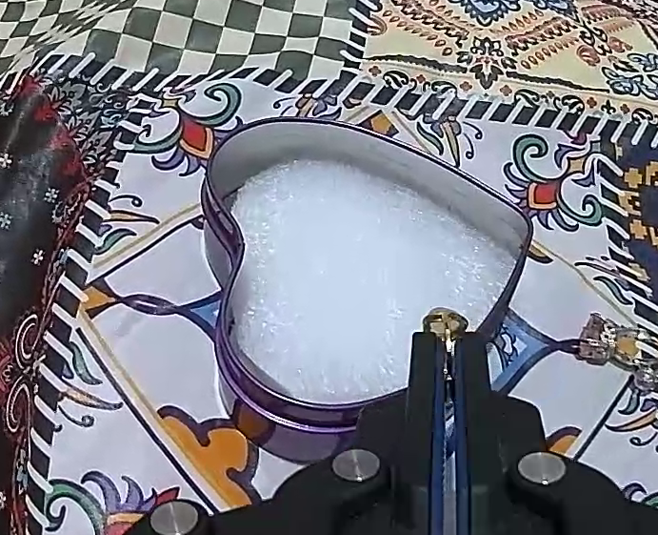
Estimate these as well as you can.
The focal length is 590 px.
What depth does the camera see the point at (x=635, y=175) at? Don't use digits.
nine inches
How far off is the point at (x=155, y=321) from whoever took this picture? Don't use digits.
seven inches
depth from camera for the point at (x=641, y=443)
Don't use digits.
seven inches
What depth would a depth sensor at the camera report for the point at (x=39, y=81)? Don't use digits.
nine inches
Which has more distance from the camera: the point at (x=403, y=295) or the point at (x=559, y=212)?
the point at (x=559, y=212)
